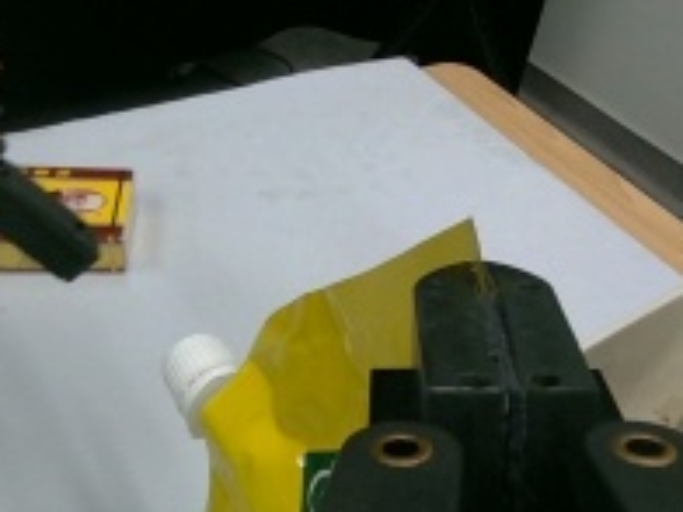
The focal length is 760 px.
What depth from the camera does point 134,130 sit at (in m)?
0.495

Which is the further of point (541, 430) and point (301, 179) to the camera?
point (301, 179)

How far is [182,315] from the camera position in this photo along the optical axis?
37.7 centimetres

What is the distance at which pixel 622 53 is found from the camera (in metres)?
1.545

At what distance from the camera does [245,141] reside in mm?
497

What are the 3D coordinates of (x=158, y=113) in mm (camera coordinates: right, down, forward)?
(-119, -94, 514)

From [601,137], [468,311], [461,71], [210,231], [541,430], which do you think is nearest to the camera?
[541,430]

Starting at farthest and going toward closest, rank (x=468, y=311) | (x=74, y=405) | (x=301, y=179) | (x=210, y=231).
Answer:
(x=301, y=179) → (x=210, y=231) → (x=74, y=405) → (x=468, y=311)

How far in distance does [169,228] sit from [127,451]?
144 mm

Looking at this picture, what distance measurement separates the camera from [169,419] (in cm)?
33.1

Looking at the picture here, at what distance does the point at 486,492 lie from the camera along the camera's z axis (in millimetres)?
79

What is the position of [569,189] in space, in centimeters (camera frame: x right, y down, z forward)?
(15.1, -4.4, 48.8)

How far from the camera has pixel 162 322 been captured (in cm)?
37.4

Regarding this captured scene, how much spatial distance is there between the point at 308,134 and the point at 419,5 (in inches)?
46.62

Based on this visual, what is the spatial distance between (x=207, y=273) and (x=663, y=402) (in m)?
0.231

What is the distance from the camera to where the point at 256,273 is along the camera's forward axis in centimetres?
40.4

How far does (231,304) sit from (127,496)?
0.368 feet

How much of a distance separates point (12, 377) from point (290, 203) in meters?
0.178

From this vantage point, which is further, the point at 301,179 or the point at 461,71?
the point at 461,71

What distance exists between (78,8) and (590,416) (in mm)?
1482

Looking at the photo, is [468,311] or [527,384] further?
[468,311]

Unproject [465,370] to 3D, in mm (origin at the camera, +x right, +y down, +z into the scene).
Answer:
(14, 13, 82)

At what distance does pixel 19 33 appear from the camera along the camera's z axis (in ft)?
4.466
